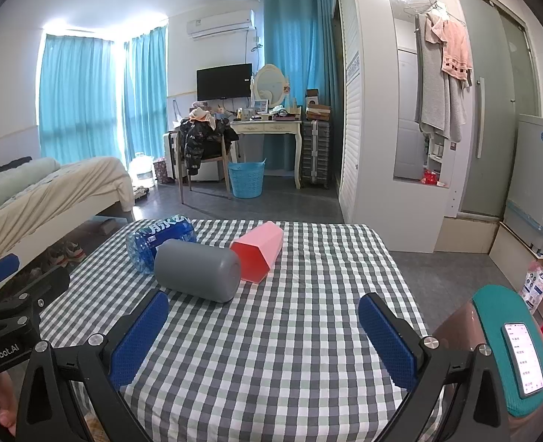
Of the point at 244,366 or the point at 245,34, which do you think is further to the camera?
the point at 245,34

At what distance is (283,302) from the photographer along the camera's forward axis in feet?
0.940

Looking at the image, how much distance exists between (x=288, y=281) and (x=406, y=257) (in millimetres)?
1228

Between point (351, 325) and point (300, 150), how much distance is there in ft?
7.116

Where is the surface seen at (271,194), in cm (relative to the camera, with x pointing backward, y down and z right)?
(-225.6, -26.4, 0.0)

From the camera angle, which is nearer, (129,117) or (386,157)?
(386,157)

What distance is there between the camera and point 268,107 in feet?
7.903

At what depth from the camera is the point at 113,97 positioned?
8.390 ft

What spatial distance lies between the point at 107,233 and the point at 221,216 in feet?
3.210

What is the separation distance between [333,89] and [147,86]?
2.687 metres

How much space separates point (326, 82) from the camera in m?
2.212

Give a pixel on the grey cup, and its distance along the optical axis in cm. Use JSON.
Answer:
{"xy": [198, 269], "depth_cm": 25.8}

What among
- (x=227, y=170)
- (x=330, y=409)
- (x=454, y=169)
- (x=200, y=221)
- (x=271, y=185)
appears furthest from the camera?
(x=271, y=185)

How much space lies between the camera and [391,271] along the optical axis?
331 mm

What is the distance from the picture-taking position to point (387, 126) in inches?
39.05

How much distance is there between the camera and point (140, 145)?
312.1 centimetres

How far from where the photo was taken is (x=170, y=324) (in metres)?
0.243

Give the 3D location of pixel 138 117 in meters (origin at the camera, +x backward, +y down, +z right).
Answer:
(-2.910, -1.666, -2.099)
